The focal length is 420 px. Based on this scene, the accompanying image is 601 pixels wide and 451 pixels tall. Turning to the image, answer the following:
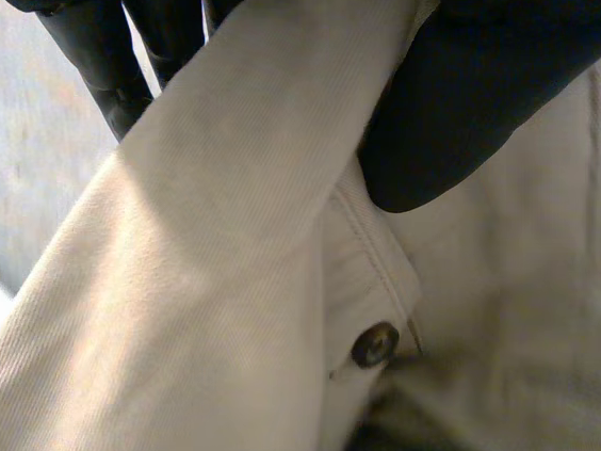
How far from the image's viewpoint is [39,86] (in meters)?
0.51

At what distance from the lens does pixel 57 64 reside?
516 mm

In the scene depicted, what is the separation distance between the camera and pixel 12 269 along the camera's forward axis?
19.60 inches

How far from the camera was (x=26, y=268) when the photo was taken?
1.629 ft

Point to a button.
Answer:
[374, 344]

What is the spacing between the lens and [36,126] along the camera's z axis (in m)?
0.51

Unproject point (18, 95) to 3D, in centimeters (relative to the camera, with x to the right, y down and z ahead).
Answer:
(-35.3, -16.3, 51.3)

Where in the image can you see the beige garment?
[220,226]

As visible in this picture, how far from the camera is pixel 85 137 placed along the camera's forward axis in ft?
1.67

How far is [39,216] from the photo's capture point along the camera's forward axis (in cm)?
50.3

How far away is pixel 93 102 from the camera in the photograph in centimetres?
51.1
